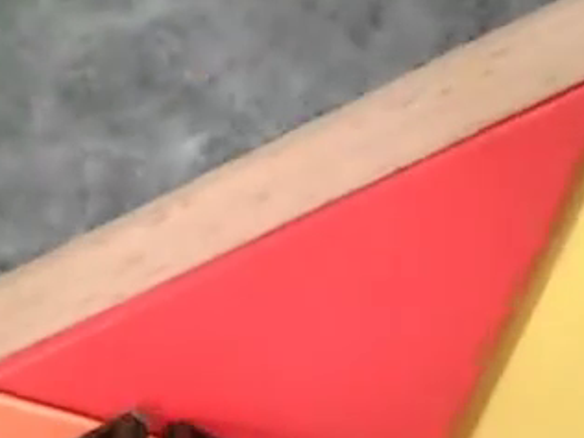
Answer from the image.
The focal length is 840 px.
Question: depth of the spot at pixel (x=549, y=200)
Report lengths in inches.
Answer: 4.8

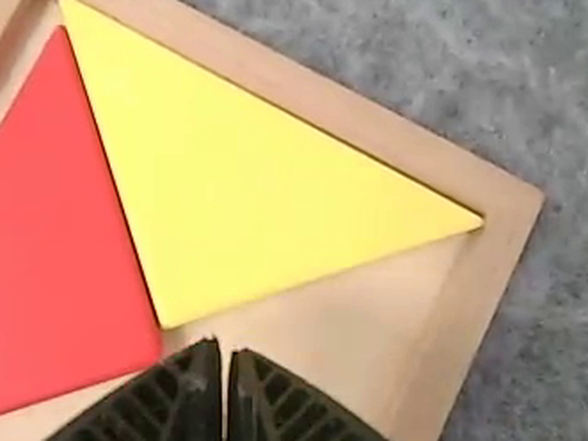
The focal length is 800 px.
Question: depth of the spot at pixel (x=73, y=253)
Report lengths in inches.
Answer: 5.9

